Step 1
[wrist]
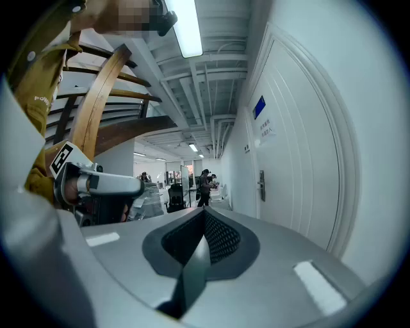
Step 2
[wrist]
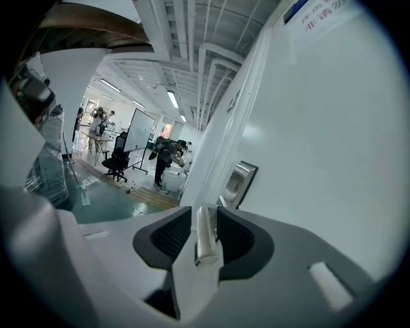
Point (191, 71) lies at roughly 1.347 meters from the camera.
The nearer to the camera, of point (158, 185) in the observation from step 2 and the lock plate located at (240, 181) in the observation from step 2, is the lock plate located at (240, 181) in the observation from step 2.
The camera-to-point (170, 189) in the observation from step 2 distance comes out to 2.581 meters.
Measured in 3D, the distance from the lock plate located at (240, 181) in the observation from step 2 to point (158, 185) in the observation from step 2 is 2.830 meters.
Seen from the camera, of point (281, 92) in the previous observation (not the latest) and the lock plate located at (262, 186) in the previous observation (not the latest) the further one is the lock plate located at (262, 186) in the previous observation (not the latest).
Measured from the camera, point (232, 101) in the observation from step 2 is 0.540 meters away.
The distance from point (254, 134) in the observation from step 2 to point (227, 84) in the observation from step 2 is 1.631 meters.
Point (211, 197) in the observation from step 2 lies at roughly 0.310 meters from the camera.
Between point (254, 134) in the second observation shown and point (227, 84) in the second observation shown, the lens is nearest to point (254, 134) in the second observation shown.
